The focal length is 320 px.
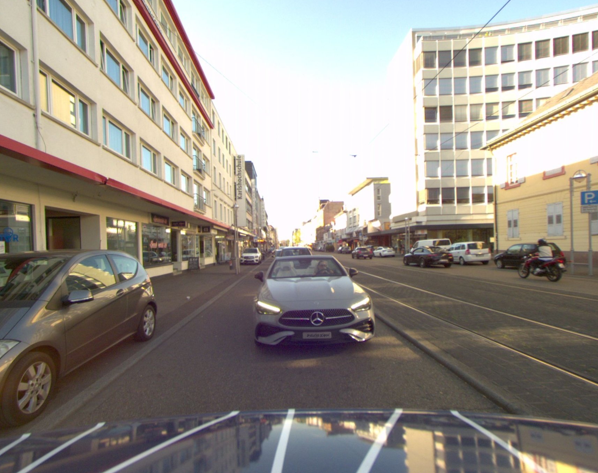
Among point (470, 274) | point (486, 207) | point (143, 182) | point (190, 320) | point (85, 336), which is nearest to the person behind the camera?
point (85, 336)

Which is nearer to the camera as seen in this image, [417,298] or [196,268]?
[417,298]

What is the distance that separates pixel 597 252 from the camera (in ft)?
56.1

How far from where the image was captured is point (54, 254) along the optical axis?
11.4 meters

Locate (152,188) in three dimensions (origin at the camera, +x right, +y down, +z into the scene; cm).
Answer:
(-732, -235, 1574)

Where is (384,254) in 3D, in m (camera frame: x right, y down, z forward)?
(10.86, 2.27, 40.47)

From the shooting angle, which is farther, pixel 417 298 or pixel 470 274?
pixel 470 274

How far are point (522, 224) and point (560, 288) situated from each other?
13.1 meters

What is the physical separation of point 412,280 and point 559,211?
12.8 meters

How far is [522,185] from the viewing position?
22.4m

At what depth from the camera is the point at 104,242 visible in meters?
11.4

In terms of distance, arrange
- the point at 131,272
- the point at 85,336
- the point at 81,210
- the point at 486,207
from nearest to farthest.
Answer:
the point at 85,336
the point at 131,272
the point at 81,210
the point at 486,207

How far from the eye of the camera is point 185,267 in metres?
20.5

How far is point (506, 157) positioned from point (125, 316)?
2718 centimetres

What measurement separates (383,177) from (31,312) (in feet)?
209

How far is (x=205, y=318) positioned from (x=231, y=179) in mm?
34722

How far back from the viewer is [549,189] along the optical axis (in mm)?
20214

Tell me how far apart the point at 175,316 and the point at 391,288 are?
287 inches

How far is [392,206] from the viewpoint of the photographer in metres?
48.1

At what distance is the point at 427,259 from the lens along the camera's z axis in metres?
20.6

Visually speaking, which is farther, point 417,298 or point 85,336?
point 417,298

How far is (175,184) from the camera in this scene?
19.9 meters

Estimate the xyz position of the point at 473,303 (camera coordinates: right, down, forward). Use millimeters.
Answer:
(4441, 1720, 8124)
